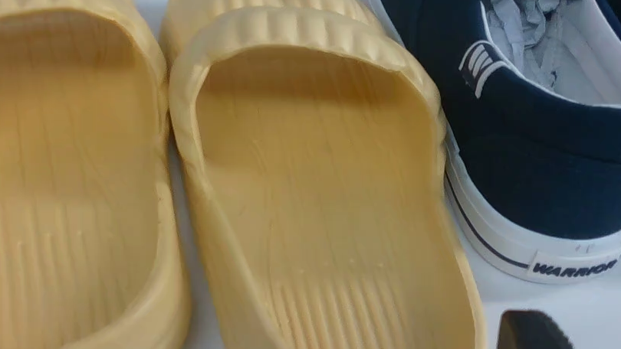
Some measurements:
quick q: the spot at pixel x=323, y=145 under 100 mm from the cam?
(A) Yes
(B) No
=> (B)
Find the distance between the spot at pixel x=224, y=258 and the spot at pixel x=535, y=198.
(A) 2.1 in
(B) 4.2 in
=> (B)
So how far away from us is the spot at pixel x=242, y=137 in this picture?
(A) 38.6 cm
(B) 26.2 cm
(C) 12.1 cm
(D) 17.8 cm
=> (B)
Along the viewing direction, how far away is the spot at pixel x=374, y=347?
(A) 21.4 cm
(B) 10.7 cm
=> (A)
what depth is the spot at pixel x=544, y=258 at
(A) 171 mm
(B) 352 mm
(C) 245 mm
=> (C)
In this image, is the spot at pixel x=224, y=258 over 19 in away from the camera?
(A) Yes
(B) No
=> (B)
